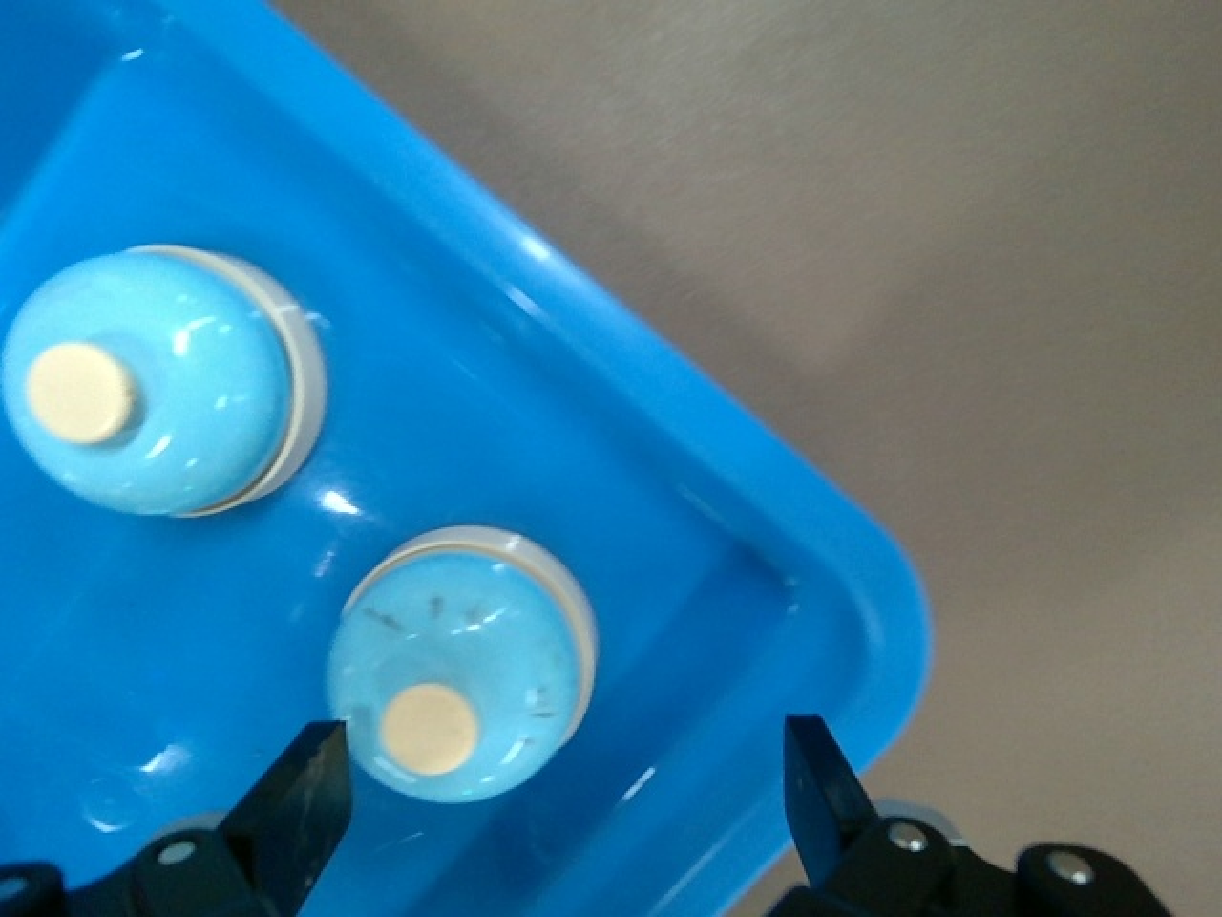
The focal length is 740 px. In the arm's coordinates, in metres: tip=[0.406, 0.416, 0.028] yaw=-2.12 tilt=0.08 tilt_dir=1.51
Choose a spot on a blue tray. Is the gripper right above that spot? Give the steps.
Blue tray: pixel (503, 396)
Where the gripper would land: (566, 730)
Error right in the image ≈ -0.018 m
Error up in the image ≈ 0.072 m
Image right, in the arm's axes = (cos(yaw), sin(yaw)) = (cos(-2.12), sin(-2.12)) = (-0.522, -0.853)
Image up, in the arm's axes = (-sin(yaw), cos(yaw)) = (0.853, -0.522)
Move = error right × image right + error up × image up = -0.018 × (-0.522, -0.853) + 0.072 × (0.853, -0.522) = (0.071, -0.022) m
Target = tip + move = (0.406, 0.416) + (0.071, -0.022) = (0.477, 0.394) m
Length of the move = √(0.071² + (-0.022)²) = 0.074 m
Lined up (within 0.02 m)? 0.074 ≥ 0.02, so no
